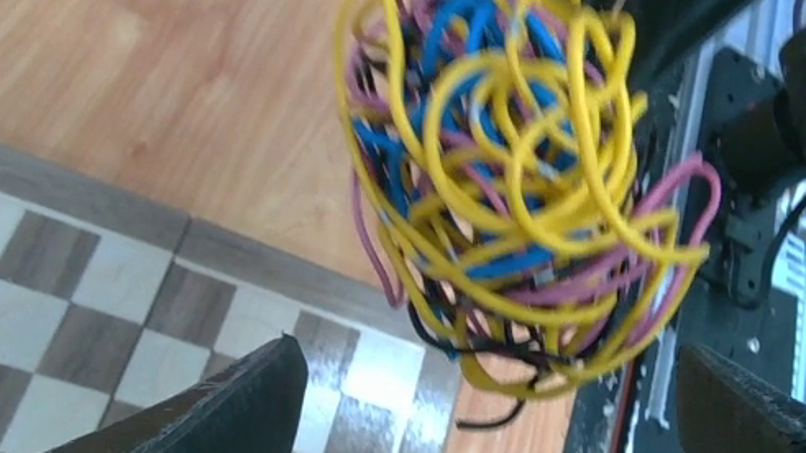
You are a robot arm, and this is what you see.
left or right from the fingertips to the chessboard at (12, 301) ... left
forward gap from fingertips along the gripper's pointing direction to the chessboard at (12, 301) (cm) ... 8.4
